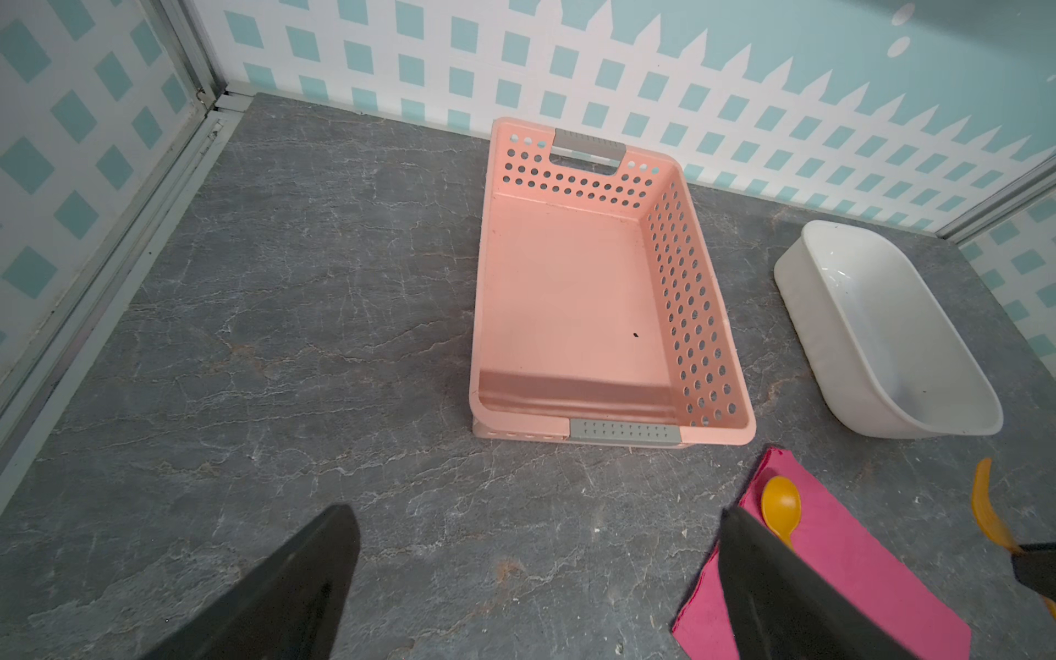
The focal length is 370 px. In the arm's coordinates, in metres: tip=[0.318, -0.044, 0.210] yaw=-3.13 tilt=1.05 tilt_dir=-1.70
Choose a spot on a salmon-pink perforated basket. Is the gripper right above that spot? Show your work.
Salmon-pink perforated basket: at (606, 356)
Spot straight below the gripper: (465, 556)
Error right in the picture ≈ 0.124 m
Error up in the picture ≈ 0.159 m
Picture right, in the arm's axes = (cos(yaw), sin(yaw)) = (cos(-3.13), sin(-3.13)) = (-1.000, -0.012)
Picture up, in the arm's axes = (-sin(yaw), cos(yaw)) = (0.012, -1.000)
Move = error right × picture right + error up × picture up = 0.124 × (-1.000, -0.012) + 0.159 × (0.012, -1.000) = (-0.122, -0.160) m
Goal = tip + move = (0.318, -0.044) + (-0.122, -0.160) = (0.196, -0.204) m
Length of the move = √((-0.122)² + (-0.160)²) = 0.201 m
Lined up (within 0.02 m)? 0.201 ≥ 0.02, so no
